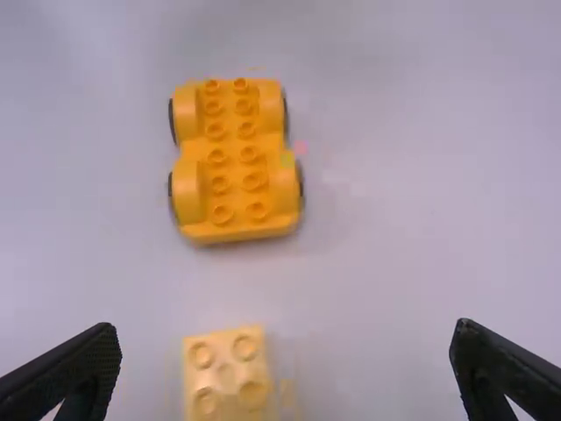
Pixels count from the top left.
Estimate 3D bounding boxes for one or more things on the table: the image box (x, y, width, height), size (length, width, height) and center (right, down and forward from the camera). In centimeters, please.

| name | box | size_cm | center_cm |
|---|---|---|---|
| yellow toy block | [168, 78, 135, 166] | [9.1, 5.7, 3.3] | [-2.4, -2.8, 17.6] |

